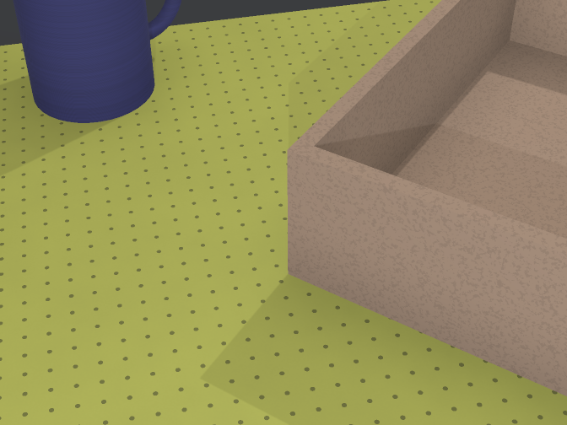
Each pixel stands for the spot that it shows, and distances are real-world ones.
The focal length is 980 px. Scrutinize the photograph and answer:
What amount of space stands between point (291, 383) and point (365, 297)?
57 millimetres

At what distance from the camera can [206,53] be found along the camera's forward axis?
62.4 cm

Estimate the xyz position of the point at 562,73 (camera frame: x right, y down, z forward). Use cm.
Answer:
(16.8, -8.4, 59.6)

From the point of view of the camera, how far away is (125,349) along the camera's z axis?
435 millimetres

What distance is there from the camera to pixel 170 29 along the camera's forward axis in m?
0.65

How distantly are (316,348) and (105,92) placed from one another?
0.698 feet

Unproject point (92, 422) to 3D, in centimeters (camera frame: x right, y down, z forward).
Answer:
(-8.0, 8.8, 40.4)

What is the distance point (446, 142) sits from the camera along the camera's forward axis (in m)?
0.54

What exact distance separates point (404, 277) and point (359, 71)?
213 millimetres

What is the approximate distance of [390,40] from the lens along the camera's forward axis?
63.3cm

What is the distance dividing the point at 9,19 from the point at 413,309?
71.5 cm

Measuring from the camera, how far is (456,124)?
1.829ft

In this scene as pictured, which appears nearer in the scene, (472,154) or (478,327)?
(478,327)

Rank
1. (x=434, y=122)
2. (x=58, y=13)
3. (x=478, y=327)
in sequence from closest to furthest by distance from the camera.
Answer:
1. (x=478, y=327)
2. (x=58, y=13)
3. (x=434, y=122)

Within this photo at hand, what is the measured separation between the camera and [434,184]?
0.52 metres

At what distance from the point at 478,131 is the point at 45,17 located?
0.25 m

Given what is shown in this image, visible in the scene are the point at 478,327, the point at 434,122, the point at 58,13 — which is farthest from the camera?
the point at 434,122

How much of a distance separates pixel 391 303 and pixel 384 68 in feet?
0.37

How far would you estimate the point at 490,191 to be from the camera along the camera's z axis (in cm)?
51.2

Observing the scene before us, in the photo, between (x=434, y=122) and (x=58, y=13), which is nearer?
(x=58, y=13)

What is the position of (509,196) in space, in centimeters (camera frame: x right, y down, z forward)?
(11.7, -0.8, 50.9)

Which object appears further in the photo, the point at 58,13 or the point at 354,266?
the point at 58,13

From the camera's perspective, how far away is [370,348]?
1.426ft
